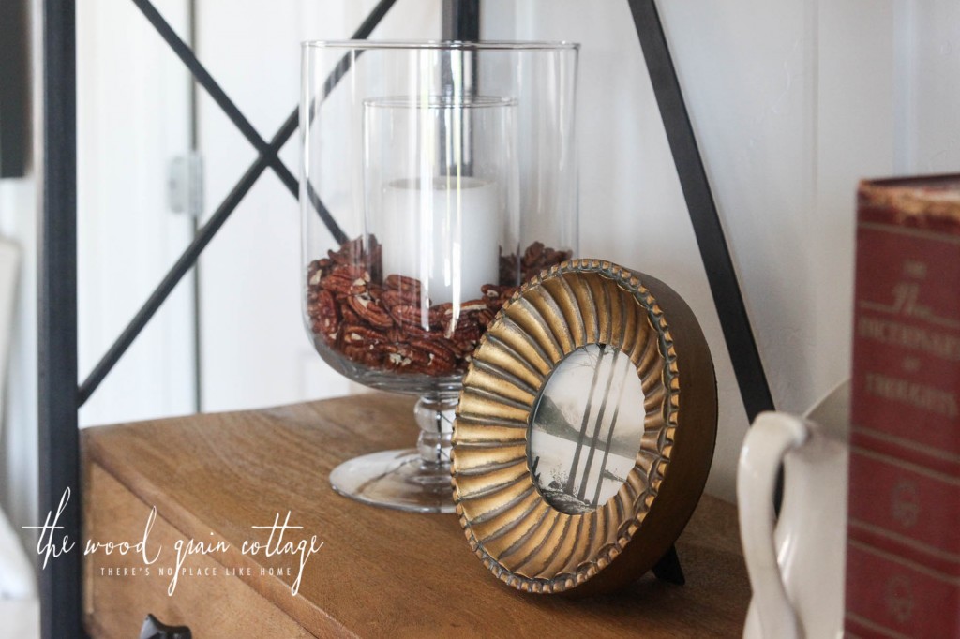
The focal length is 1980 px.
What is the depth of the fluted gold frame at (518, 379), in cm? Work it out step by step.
Endpoints: (584, 257), (584, 594)
True span ≈ 20.0 cm
Apparent span = 594 - 257 = 337 px
Distance = focal length × true span / apparent span = 1980 × 20.0 / 337 = 117.5 cm
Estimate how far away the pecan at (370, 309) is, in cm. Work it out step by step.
Endpoints: (355, 295), (387, 328)
True span ≈ 3.0 cm
Apparent span = √((387 - 355)² + (328 - 295)²) = 46 px
Distance = focal length × true span / apparent span = 1980 × 3.0 / 46 = 129.1 cm
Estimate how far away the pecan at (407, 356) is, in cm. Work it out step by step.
Endpoints: (384, 351), (431, 358)
True span ≈ 3.1 cm
Apparent span = √((431 - 384)² + (358 - 351)²) = 48 px
Distance = focal length × true span / apparent span = 1980 × 3.1 / 48 = 127.9 cm
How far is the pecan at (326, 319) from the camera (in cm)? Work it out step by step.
Endpoints: (320, 290), (331, 342)
True span ≈ 3.5 cm
Apparent span = √((331 - 320)² + (342 - 290)²) = 53 px
Distance = focal length × true span / apparent span = 1980 × 3.5 / 53 = 130.8 cm
